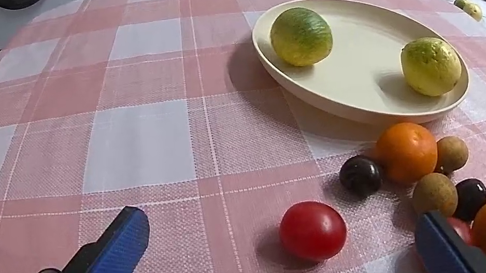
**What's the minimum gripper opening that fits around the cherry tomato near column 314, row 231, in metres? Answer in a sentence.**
Edge to edge, the cherry tomato near column 314, row 231 spans 0.033 m.

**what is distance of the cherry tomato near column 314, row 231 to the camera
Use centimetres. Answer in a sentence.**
The depth of the cherry tomato near column 314, row 231 is 14.5 cm.

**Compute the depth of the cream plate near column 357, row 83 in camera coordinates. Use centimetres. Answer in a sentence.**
Seen from the camera, the cream plate near column 357, row 83 lies at a depth of 26.9 cm.

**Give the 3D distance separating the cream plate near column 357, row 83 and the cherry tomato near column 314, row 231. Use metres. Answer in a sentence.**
The straight-line distance between the cream plate near column 357, row 83 and the cherry tomato near column 314, row 231 is 0.158 m.

